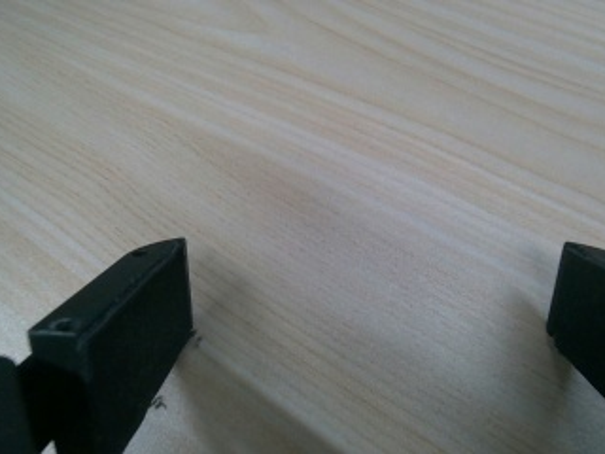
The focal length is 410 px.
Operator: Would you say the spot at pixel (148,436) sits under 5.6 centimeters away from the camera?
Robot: Nope.
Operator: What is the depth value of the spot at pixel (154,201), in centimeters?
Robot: 12.1 centimeters or so.
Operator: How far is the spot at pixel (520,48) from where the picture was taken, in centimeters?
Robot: Looks like 14.7 centimeters.
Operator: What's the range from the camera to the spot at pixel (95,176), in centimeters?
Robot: 12.6 centimeters from the camera.
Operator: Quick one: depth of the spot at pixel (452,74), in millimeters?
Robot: I'd say 141 millimeters.
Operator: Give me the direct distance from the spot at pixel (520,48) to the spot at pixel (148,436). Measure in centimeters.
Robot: I get 17.0 centimeters.
